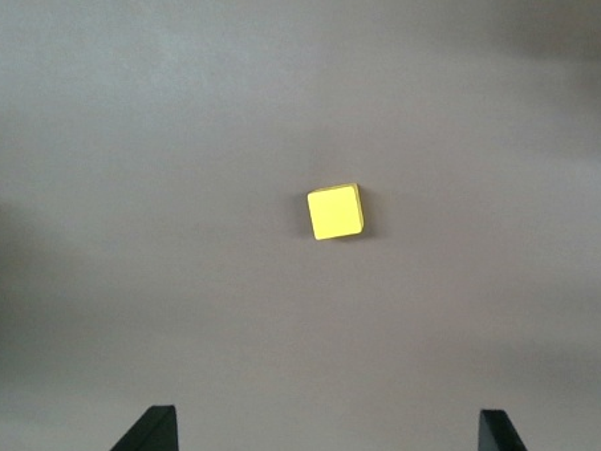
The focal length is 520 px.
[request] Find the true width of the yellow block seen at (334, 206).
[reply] Approx. 5.4 cm.
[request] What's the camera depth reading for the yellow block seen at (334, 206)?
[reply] Approx. 53.0 cm.
